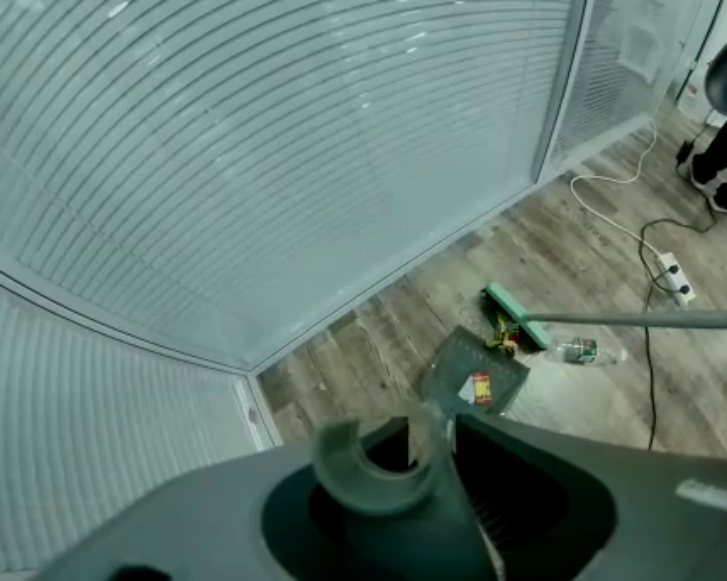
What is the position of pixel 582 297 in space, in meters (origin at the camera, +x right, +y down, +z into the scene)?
(0.668, 0.018, 0.610)

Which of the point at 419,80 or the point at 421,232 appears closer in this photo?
the point at 419,80

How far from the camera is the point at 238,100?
12.08 inches

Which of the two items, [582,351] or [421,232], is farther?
[421,232]

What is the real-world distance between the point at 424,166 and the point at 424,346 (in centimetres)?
48.5

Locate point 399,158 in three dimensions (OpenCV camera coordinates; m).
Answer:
(0.068, -0.286, 0.516)

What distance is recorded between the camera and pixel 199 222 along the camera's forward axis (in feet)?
1.372

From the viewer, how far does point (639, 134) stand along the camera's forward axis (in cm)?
78.4

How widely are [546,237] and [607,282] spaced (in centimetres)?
26.0

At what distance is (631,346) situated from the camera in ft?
1.624

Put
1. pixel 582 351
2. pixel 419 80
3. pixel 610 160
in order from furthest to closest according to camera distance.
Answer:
pixel 610 160 > pixel 582 351 > pixel 419 80

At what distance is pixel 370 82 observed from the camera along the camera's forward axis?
0.361 meters

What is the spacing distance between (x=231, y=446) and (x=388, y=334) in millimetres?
528

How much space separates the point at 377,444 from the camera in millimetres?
81

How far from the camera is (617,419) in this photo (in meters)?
0.437

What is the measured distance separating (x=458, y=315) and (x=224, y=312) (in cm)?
62.7

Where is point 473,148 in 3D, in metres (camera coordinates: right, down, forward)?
(0.273, -0.380, 0.580)

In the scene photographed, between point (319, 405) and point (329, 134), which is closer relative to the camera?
point (329, 134)

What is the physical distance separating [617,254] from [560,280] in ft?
0.909

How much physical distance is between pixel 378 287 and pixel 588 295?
68.2cm

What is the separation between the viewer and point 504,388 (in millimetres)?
582

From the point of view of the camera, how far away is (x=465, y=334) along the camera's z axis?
0.679 metres

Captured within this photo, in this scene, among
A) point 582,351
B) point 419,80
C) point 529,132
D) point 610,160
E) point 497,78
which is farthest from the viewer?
point 610,160
